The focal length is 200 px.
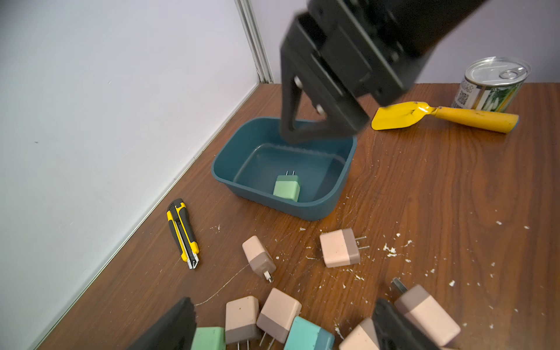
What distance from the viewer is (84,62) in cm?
33.0

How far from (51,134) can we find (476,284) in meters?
0.63

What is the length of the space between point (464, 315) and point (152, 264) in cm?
46.4

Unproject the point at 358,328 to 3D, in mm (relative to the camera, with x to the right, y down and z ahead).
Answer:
(83, 136, 208)

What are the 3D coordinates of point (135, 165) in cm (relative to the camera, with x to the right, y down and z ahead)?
(-31.8, -5.1, 43.0)

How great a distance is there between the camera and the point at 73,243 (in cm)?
37.4

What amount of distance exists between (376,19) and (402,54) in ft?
0.07

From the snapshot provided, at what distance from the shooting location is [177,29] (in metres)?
0.43

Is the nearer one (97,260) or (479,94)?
(479,94)

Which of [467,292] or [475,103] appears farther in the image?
[475,103]

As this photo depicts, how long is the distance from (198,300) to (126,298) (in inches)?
5.83

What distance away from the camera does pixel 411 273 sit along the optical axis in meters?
0.24

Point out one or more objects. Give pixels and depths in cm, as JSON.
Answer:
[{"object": "yellow trowel", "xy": [439, 112], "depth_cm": 33.8}, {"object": "table", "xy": [454, 197], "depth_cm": 28.1}, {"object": "tin can", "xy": [490, 88], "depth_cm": 29.4}]

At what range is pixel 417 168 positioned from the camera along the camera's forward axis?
32.1cm

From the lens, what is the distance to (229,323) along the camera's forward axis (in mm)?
245

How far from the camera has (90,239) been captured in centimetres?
39.6

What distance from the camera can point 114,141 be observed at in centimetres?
38.9

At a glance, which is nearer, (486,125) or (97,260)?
(486,125)
